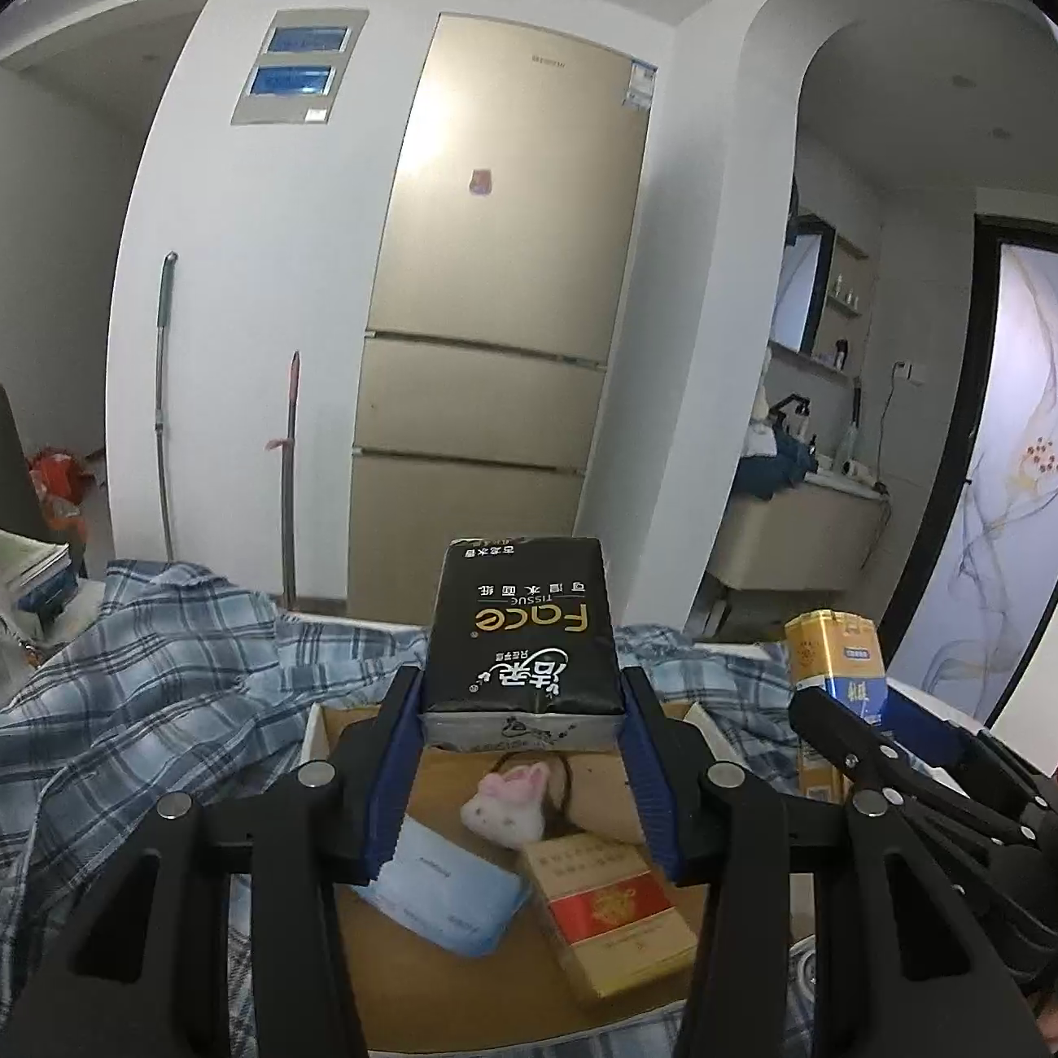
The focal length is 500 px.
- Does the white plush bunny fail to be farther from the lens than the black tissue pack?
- No.
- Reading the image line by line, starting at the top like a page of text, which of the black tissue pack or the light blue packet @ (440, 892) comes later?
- The light blue packet.
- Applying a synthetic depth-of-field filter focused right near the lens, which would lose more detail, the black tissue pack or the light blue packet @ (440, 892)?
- The light blue packet.
